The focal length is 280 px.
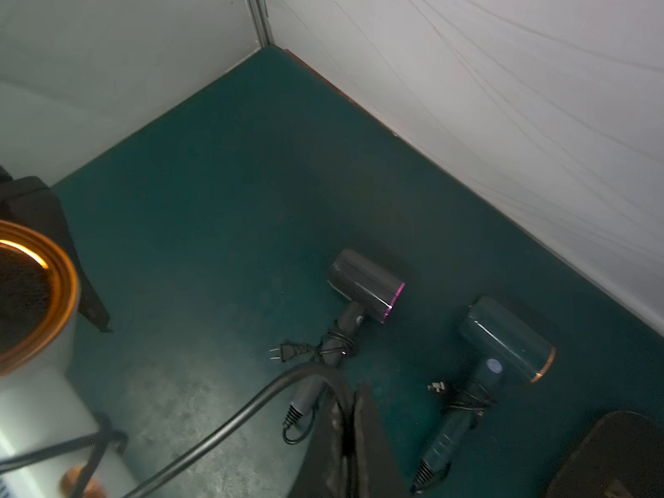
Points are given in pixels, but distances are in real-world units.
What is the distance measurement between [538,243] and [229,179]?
63.5 cm

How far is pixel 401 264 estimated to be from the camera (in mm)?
515

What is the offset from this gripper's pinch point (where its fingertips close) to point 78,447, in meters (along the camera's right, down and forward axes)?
(-0.128, 0.041, 0.048)

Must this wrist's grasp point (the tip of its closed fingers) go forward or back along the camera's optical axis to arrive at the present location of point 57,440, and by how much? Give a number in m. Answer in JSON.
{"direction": "forward", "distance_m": 0.044}

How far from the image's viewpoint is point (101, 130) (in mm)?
655

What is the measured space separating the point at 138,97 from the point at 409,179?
0.646 metres

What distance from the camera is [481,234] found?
1.739 feet

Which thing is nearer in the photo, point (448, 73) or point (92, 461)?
point (92, 461)

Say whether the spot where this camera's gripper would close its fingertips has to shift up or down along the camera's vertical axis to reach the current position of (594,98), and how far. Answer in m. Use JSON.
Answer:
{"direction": "up", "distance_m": 0.226}

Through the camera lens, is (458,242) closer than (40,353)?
No

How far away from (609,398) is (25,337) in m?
0.656

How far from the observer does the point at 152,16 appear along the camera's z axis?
58.6cm

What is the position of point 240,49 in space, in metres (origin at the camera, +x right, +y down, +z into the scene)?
(-0.243, -0.496, 0.743)

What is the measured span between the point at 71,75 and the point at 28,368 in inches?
26.31

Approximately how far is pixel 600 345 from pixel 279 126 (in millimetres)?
737

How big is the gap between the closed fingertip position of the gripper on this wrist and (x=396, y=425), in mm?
389

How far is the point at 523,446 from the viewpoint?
39.8cm

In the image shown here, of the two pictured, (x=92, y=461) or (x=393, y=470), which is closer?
(x=393, y=470)

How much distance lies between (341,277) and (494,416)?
29.9cm

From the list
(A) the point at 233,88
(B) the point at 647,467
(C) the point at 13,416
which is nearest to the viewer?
(C) the point at 13,416

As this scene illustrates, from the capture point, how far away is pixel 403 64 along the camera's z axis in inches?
20.60

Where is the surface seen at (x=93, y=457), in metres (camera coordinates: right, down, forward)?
(-0.117, 0.095, 0.145)

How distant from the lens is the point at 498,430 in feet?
1.335

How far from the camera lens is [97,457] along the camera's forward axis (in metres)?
0.146

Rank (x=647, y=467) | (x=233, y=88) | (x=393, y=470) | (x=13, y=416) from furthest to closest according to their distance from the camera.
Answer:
1. (x=233, y=88)
2. (x=647, y=467)
3. (x=13, y=416)
4. (x=393, y=470)

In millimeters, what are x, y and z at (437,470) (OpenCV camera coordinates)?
(139, 271, 368)

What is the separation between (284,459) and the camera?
0.414 metres
